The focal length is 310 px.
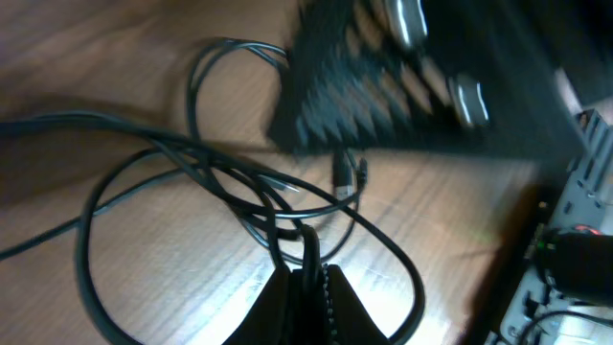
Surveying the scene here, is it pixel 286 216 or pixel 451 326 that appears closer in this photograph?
pixel 286 216

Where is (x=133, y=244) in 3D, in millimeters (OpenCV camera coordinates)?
(-119, 49, 209)

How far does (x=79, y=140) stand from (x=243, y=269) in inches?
5.62

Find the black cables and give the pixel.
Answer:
(239, 192)

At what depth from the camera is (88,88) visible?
0.688 ft

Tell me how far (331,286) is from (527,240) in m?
0.335

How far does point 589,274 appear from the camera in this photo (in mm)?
267

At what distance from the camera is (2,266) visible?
185mm

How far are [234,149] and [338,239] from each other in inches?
4.44

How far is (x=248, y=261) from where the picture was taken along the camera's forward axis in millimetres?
235

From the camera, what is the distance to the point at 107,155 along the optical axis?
21.0cm

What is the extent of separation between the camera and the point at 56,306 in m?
0.191

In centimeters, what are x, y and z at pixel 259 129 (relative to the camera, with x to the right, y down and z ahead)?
(-4.0, -3.4, 24.8)

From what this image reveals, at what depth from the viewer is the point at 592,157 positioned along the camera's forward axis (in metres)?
0.354

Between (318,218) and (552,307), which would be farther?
(552,307)

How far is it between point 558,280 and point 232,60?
356 mm

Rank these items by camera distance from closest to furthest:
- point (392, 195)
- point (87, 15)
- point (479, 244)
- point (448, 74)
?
point (448, 74) → point (87, 15) → point (392, 195) → point (479, 244)

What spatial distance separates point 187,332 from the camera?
0.215 metres
